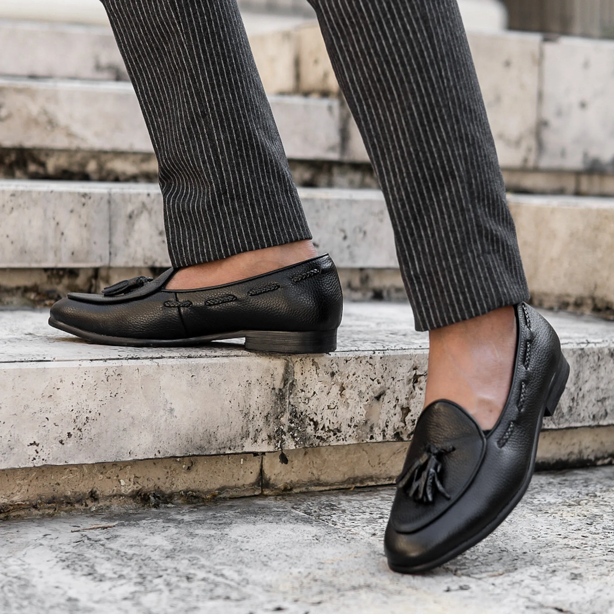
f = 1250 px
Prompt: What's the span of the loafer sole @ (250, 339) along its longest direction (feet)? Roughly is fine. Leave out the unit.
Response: 1

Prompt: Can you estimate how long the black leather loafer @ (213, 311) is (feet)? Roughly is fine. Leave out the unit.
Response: 1

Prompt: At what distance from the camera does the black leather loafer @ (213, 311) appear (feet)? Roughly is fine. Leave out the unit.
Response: 4

